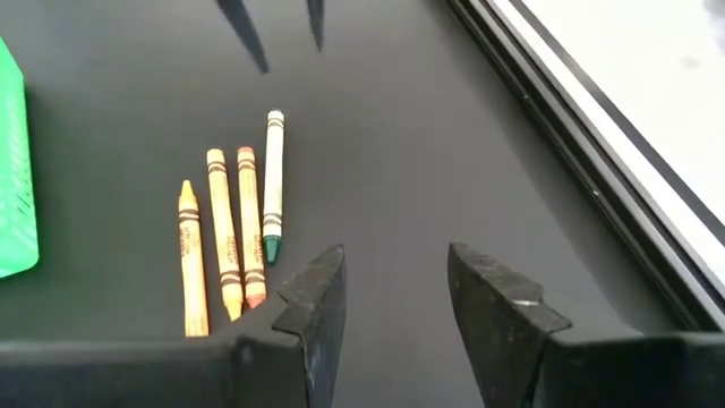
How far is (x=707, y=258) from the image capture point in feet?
0.59

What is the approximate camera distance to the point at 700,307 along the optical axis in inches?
6.75

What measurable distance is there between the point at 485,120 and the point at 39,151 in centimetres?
25.5

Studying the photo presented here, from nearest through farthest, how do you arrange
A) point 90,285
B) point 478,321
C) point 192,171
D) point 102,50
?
point 478,321
point 90,285
point 192,171
point 102,50

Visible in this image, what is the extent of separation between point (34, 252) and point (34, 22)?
0.18 metres

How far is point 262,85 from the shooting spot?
9.16 inches

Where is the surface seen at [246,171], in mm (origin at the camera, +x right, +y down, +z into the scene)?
(-60, -15, 193)

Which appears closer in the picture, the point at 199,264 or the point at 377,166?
the point at 199,264

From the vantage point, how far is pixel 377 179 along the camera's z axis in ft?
0.68

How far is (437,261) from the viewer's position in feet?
0.61

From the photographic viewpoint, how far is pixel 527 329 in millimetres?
62

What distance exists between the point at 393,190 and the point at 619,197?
122 millimetres

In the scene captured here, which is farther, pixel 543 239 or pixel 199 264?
pixel 543 239

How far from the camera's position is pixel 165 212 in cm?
18.3

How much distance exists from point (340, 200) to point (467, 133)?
0.09 meters

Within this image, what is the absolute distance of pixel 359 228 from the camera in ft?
0.62

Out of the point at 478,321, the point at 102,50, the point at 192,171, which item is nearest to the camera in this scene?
the point at 478,321

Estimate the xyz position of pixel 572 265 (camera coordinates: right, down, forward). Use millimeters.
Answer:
(110, 34, 191)

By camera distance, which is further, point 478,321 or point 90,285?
point 90,285

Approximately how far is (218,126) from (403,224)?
0.396ft

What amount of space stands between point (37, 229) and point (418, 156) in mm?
196

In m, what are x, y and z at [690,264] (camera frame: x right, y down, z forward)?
(0.161, 0.031, 0.179)

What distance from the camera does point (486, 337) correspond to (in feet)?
0.26
